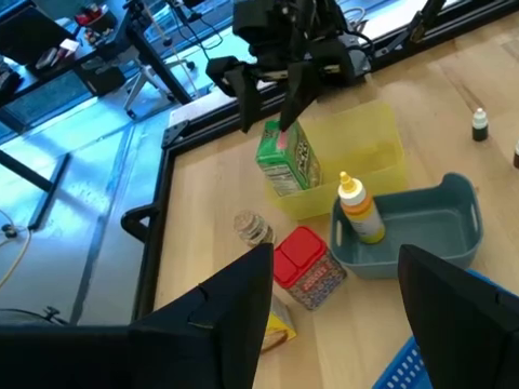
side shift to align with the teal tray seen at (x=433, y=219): right by 14.6cm
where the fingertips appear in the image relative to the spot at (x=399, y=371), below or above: above
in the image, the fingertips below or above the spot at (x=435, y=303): above
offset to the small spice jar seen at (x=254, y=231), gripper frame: left by 7.5cm, down by 14.5cm, forward by 32.6cm
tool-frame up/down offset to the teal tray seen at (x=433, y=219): down by 11.3cm
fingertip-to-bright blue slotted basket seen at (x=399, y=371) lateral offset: right by 7.4cm
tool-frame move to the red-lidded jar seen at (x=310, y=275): left by 0.2cm, down by 15.0cm, forward by 22.8cm
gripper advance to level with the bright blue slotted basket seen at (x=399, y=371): 13.7cm
